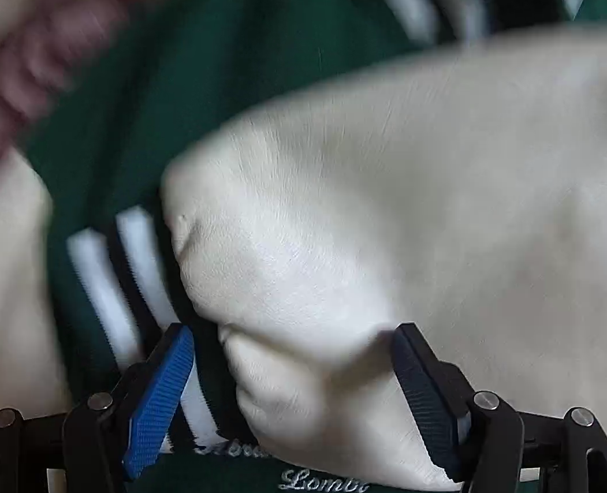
Out of the spot at [443, 421] and the spot at [493, 194], which one is the farther away?
the spot at [493, 194]
Along the viewing direction, how far away is the spot at [305, 376]?
approx. 11.7 centimetres
Straight-line distance, the spot at [305, 376] to the spot at [379, 355]?
approx. 2.7 centimetres
Based on this photo, what's the distance between the spot at [493, 194] and the spot at [151, 178]?
approx. 13.1 centimetres
is the spot at [151, 178] closer than 5.9 centimetres to the camera
nope
depth of the spot at [425, 199]
approx. 12.2 centimetres
Estimate how far from the lens the spot at [277, 390] is.
approx. 11.6 centimetres
